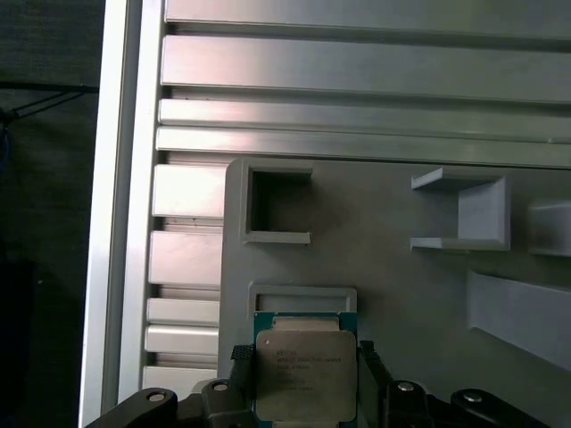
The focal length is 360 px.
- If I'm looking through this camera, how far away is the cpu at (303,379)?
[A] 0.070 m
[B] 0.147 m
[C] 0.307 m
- [B]
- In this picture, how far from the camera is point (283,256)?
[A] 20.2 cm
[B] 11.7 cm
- [A]
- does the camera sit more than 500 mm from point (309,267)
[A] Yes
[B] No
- [B]
